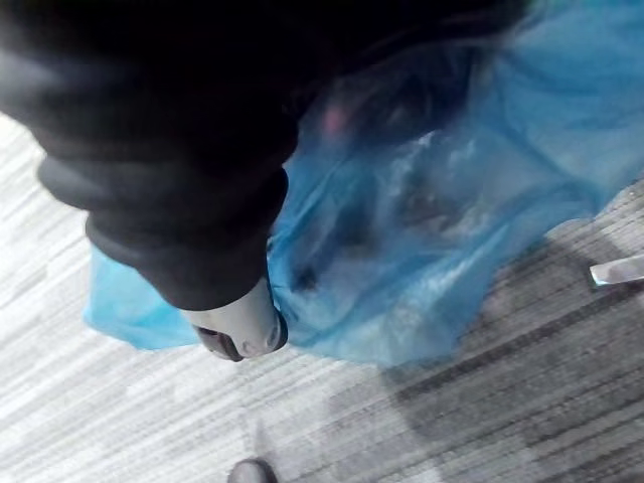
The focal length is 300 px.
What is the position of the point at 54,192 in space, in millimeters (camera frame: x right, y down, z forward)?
(-76, -17, 88)

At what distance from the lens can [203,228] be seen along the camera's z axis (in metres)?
0.087

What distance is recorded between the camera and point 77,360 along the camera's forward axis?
2.212 feet

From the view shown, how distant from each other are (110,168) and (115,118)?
0.053ft

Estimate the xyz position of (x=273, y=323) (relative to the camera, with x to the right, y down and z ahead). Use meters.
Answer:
(-0.018, 0.032, 0.131)

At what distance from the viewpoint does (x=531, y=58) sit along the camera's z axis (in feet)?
0.522

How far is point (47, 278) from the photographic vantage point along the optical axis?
0.817 metres

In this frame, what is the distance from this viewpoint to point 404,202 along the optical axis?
186 millimetres

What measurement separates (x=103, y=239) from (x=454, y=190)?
0.603 ft

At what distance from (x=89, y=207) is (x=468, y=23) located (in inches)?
5.98

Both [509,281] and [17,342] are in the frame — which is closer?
[509,281]

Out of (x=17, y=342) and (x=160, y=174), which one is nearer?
(x=160, y=174)

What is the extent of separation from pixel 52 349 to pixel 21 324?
17.4cm

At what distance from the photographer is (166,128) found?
77mm

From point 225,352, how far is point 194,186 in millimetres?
79

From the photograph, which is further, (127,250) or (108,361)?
(108,361)

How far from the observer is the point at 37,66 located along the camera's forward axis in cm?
5.8

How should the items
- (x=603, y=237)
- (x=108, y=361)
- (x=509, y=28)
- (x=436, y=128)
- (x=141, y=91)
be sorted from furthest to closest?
(x=108, y=361)
(x=603, y=237)
(x=436, y=128)
(x=509, y=28)
(x=141, y=91)

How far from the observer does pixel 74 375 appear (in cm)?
65.9

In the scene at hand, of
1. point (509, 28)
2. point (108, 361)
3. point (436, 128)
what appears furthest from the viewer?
point (108, 361)

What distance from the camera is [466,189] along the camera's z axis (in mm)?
193

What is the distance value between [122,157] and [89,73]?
0.86 inches

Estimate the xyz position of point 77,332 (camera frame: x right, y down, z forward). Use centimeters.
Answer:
(-55.8, 19.5, 71.4)
